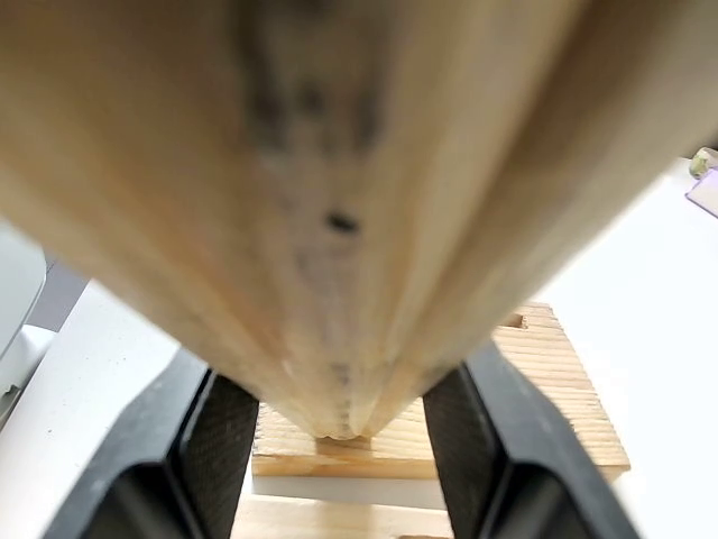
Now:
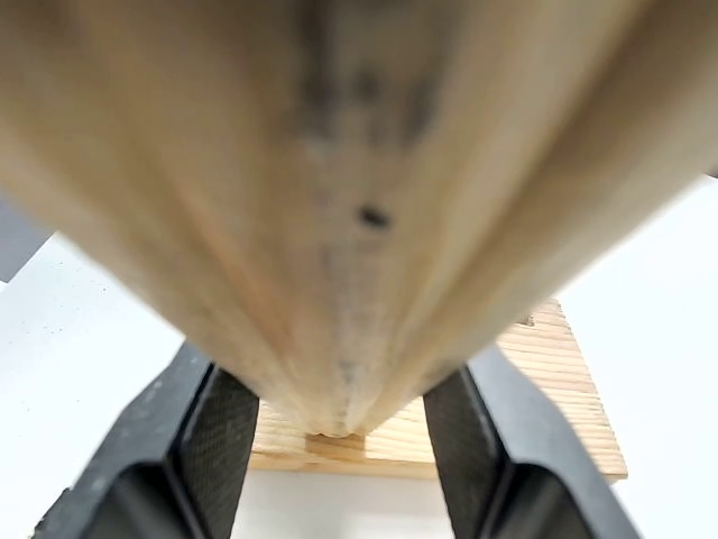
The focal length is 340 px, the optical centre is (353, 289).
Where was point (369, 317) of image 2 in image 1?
moved
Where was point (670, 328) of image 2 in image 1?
[639, 282]
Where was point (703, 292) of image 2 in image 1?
[658, 249]
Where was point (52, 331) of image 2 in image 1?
[118, 367]
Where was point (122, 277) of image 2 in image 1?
moved
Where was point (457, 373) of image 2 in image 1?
on the gripper
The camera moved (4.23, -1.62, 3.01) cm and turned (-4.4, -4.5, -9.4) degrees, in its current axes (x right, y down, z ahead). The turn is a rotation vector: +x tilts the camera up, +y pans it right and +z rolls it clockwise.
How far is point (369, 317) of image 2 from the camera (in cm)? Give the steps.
Same point in image 1: it moved, so can't triangulate
Depth by eye ~ 4.9 cm
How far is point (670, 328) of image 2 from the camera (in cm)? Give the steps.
Same point in image 1: (639, 282)
Lens distortion: small
Corrected for the turn = (639, 282) rotated by (4.4, 4.5, 9.4) degrees = (687, 307)
Shift in y = 307 - 328 = -21 px
Pixels from centre = 307 - 289 = 18 px
Depth = (focal length * move down - pixels from centre * move ahead) / shift = (340 * (-1.62) - 18 * 3.01) / (-21) = (-550.8 - 54.18) / (-21) = -604.98 / (-21) = 28.8 cm
